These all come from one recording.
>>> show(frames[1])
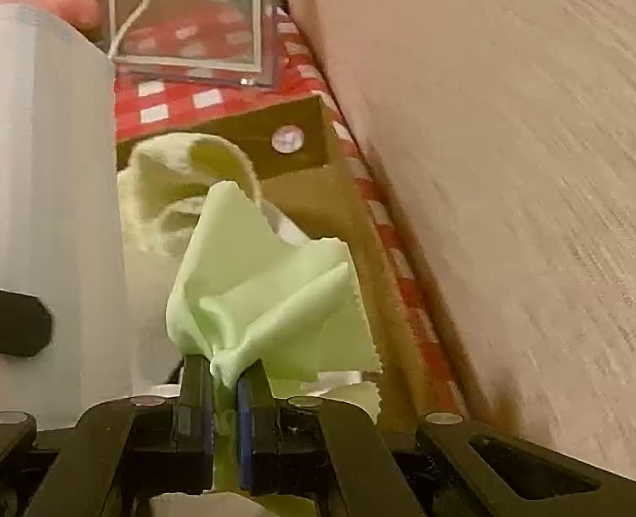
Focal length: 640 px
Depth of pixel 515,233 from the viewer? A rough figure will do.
~0.25 metres
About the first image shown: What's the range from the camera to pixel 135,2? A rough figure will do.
~0.61 metres
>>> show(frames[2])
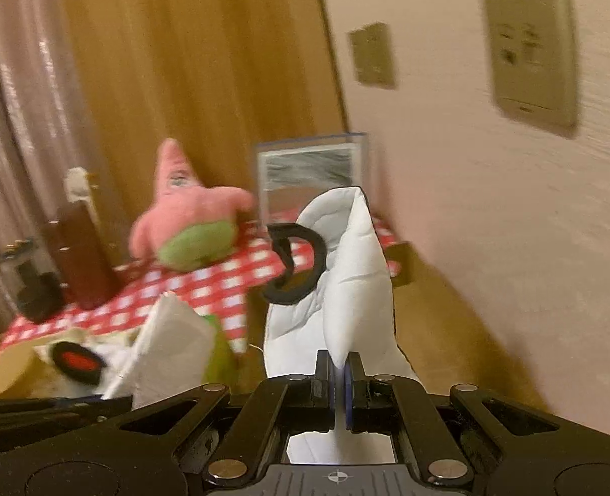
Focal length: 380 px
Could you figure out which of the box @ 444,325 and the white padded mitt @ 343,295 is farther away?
the box
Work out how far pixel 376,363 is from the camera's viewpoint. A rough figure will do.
~0.15 metres
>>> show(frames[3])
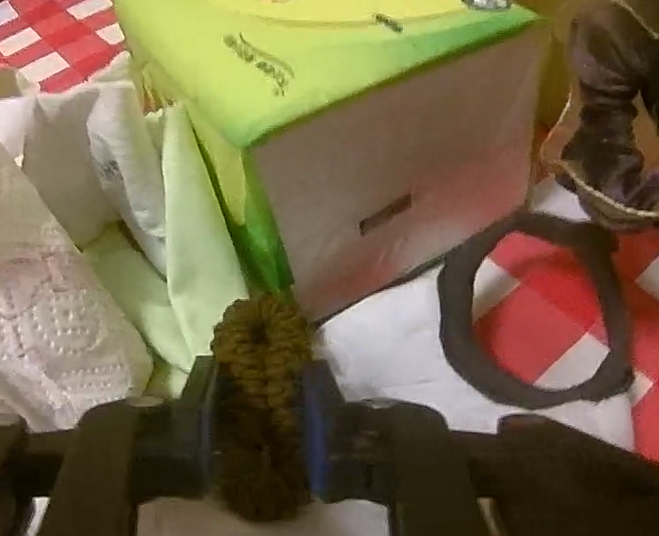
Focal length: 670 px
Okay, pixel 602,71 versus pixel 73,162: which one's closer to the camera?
pixel 602,71
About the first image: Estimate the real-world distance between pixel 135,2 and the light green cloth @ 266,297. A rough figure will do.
~0.57 metres
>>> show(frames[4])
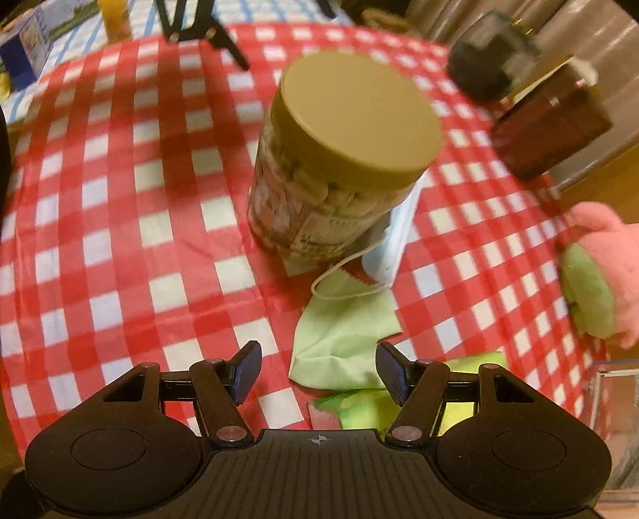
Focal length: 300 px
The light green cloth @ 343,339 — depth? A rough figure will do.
~0.21 metres
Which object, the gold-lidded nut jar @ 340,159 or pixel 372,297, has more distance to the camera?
pixel 372,297
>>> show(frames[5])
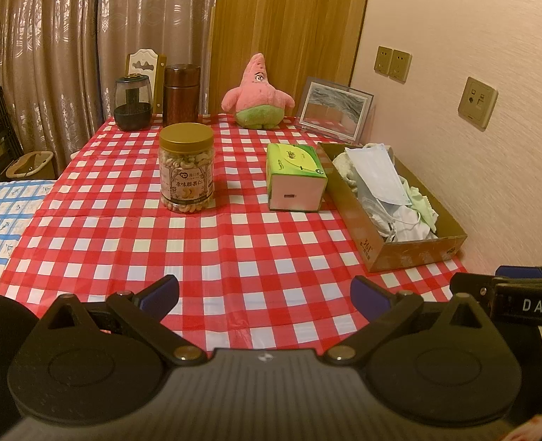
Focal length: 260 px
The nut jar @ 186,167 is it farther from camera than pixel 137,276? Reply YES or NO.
YES
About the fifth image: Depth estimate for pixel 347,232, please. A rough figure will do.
~0.47 metres
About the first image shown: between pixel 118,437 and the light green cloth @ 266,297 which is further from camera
the light green cloth @ 266,297
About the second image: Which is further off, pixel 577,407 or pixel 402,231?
pixel 402,231
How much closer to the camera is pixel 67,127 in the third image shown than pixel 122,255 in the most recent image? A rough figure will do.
0.17 metres
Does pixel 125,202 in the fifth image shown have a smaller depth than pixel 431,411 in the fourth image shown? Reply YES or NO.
NO
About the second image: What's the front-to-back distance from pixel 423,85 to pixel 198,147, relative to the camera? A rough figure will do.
~0.37 metres
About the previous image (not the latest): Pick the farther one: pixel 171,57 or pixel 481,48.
pixel 481,48
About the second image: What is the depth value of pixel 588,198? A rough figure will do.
~0.18 metres
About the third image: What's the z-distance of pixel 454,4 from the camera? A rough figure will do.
~0.18 metres
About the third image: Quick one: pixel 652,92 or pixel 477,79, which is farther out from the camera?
pixel 477,79
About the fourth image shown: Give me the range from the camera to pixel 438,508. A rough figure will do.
~0.04 metres
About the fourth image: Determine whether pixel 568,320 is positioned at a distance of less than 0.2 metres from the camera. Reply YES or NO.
NO
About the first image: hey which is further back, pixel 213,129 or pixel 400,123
pixel 213,129
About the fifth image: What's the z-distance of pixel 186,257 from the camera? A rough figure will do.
~0.38 metres
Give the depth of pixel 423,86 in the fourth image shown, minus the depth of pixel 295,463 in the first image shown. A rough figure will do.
0.27 metres
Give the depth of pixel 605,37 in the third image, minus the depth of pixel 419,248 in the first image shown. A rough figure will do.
-0.28 metres
